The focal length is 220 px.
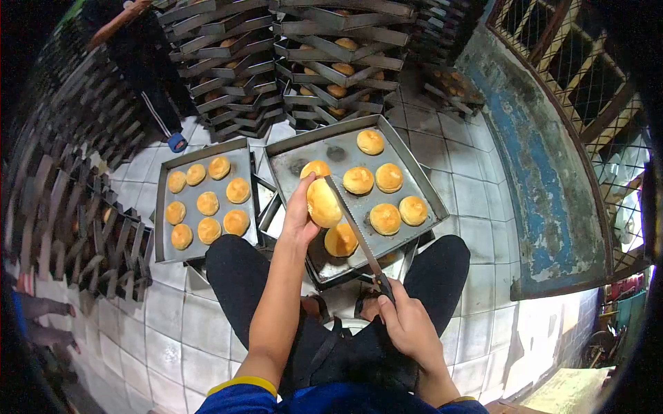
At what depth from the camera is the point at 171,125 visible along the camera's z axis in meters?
1.147

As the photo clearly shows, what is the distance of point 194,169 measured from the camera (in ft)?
2.403

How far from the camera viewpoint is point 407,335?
266mm

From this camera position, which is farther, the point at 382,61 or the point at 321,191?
the point at 382,61

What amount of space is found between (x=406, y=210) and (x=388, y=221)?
0.073 metres

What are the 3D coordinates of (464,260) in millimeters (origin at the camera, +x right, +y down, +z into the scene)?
(341, 129, 463)

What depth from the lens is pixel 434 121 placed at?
4.613ft

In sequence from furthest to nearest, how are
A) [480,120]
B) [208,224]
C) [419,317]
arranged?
[480,120] → [208,224] → [419,317]

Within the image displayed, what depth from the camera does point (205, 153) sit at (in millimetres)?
753

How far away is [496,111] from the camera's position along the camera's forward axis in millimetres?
1219

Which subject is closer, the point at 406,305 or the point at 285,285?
the point at 406,305

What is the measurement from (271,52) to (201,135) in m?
0.744

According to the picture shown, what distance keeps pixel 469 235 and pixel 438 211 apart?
68.0cm

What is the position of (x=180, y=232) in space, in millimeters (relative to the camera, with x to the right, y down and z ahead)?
(-549, 81, 643)

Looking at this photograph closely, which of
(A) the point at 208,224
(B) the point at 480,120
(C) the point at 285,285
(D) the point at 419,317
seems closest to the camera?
(D) the point at 419,317

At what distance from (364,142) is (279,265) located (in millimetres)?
488

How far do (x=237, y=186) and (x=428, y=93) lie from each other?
1589 mm

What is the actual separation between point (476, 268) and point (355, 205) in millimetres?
935

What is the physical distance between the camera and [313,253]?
587mm

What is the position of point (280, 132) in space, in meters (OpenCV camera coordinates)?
(-0.303, -0.461, 1.201)

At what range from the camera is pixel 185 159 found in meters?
0.724

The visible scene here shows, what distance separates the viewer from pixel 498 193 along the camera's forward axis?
47.54 inches

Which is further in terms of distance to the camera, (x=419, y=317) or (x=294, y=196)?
(x=294, y=196)
